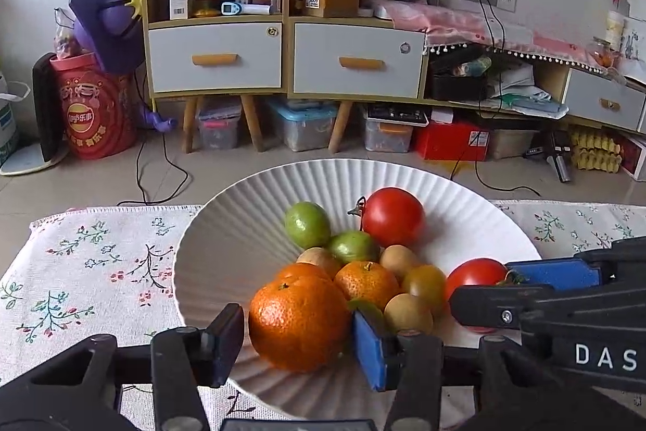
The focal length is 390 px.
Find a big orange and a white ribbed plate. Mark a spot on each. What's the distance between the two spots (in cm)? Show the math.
Big orange: pixel (299, 318), depth ≈ 14.3 cm
White ribbed plate: pixel (235, 245), depth ≈ 22.6 cm
Offset across the image ≈ 4.3 cm
Depth offset = 22.6 - 14.3 = 8.3 cm
Total distance = √(offset across the image² + depth offset²) = √(4.3² + 8.3²) = 9.3 cm
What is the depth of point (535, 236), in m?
0.282
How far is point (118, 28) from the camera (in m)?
0.908
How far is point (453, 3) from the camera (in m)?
1.088
